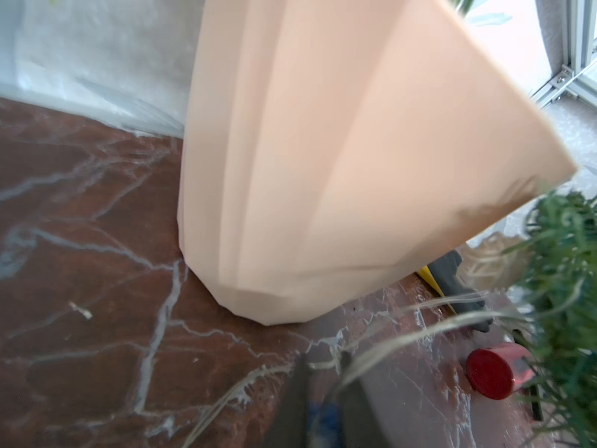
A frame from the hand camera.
So is the point at 233,387 further from the camera than 260mm, would you say? Write 1 for yes and 0 for no. Answer: 0
From this vantage point, how far off is the point at 161,103 in mm? Answer: 274
Of the point at 450,233 and the point at 111,406, which has the smaller depth? Answer: point at 450,233
